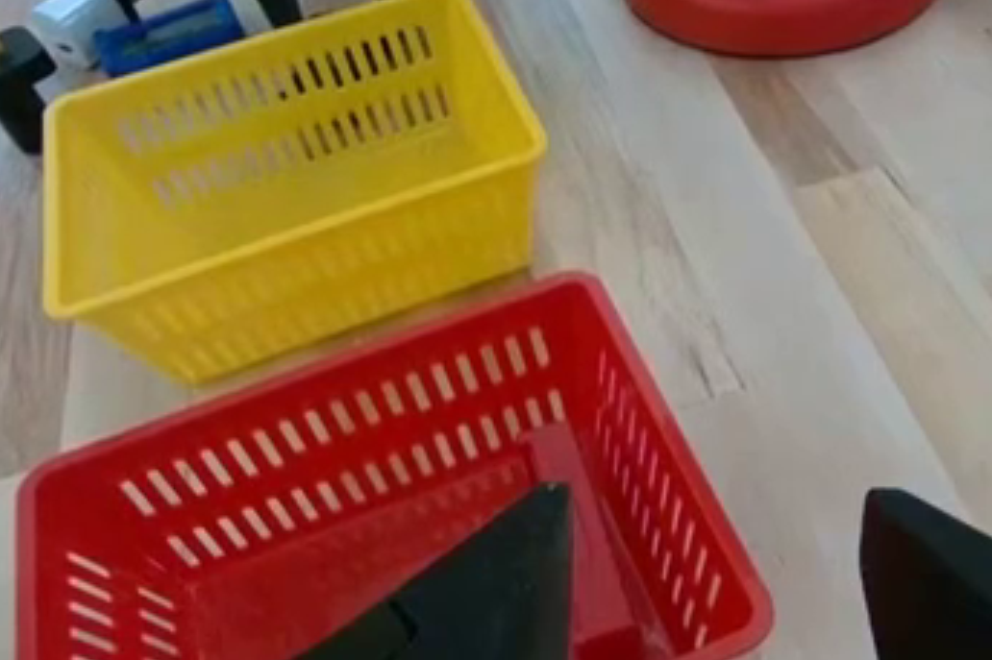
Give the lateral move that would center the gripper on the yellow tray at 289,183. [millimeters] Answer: 145 millimeters to the left.
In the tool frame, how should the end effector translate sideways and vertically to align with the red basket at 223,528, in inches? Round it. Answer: 5 inches to the left, 3 inches down.
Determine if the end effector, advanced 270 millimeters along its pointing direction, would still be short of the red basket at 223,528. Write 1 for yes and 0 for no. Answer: 0
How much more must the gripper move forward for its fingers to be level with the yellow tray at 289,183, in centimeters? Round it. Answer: 27 centimeters.
